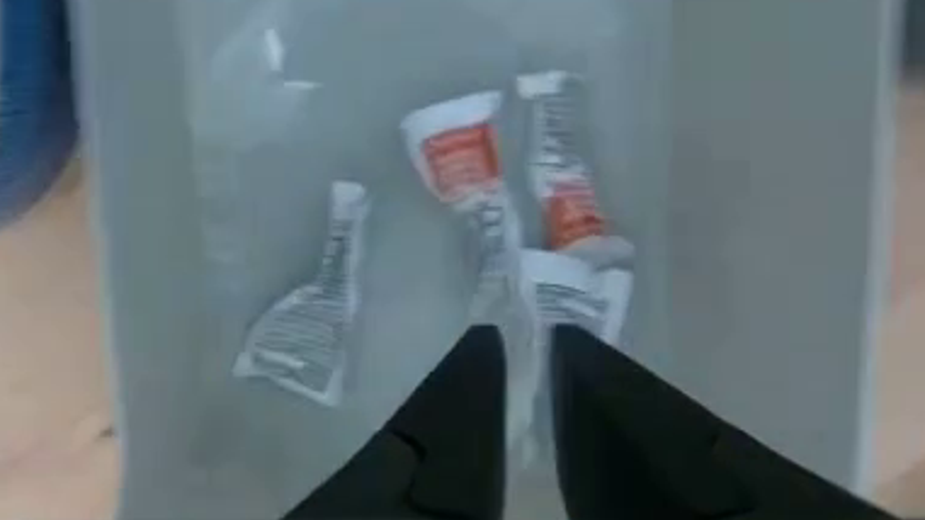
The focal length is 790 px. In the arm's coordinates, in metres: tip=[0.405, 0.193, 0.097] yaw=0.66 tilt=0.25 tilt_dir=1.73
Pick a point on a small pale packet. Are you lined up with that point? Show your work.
Small pale packet: pixel (518, 285)
Where the gripper would land: (443, 245)
Offset right in the picture ≈ 0.018 m
Offset up in the picture ≈ -0.011 m
Picture right, in the arm's axes = (cos(yaw), sin(yaw)) = (cos(0.66), sin(0.66)) = (0.790, 0.613)
Picture up, in the arm's axes = (-sin(yaw), cos(yaw)) = (-0.613, 0.790)
Move = offset right · picture right + offset up · picture up = 0.018 · (0.790, 0.613) + (-0.011) · (-0.613, 0.790) = (0.021, 0.002) m
New position = tip + move = (0.405, 0.193) + (0.021, 0.002) = (0.426, 0.195) m
Length of the move = √(0.021² + 0.002²) = 0.021 m
Lined up (within 0.02 m)? 0.021 ≥ 0.02, so no
